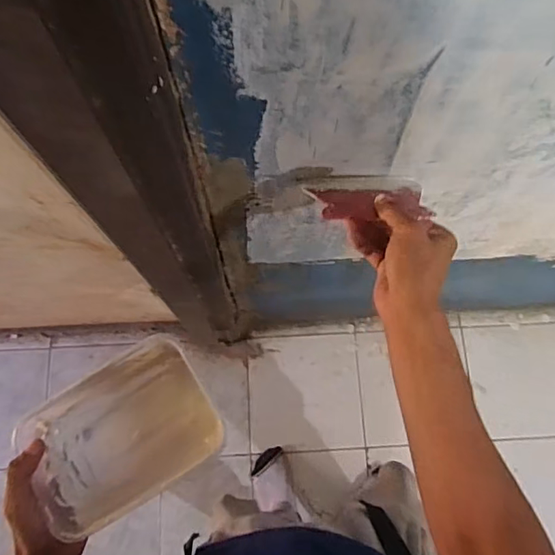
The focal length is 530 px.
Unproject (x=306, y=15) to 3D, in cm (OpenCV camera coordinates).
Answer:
(1.9, -16.8, 32.7)

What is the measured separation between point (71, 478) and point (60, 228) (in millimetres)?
331

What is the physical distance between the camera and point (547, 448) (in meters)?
1.482

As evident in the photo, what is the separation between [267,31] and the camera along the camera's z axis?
0.340m

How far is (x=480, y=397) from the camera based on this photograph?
4.957 feet

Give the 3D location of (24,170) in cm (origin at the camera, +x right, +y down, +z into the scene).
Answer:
(-26.6, -11.4, 54.9)

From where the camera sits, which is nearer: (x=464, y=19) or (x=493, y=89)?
(x=464, y=19)

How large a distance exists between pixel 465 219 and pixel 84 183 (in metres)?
0.529

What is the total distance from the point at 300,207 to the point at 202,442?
0.297m

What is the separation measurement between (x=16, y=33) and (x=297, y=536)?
0.539 metres

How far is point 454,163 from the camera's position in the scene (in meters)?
0.560

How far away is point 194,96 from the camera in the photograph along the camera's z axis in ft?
1.329

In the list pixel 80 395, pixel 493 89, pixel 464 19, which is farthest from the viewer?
pixel 80 395

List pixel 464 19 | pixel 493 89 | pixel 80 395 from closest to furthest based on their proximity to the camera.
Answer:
pixel 464 19 → pixel 493 89 → pixel 80 395

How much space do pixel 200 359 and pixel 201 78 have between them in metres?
1.151

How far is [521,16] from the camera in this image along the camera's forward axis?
33.6cm

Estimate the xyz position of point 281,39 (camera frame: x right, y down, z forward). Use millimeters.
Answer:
(3, -162, 348)

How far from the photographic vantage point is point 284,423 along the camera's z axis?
4.789 feet

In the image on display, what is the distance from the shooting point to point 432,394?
0.424 m

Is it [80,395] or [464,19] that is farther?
[80,395]

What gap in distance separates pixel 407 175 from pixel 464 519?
32.9cm

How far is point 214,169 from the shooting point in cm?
52.9
